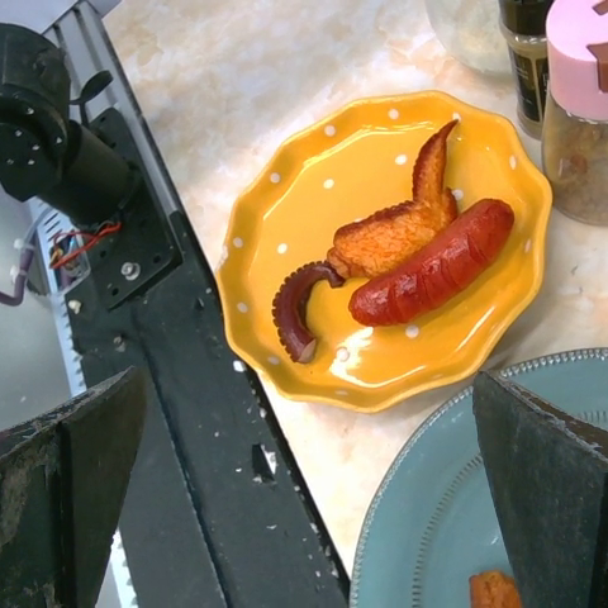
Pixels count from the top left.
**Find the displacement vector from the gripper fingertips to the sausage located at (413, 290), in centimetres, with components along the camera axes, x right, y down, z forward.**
(4.9, -2.9, 12.3)

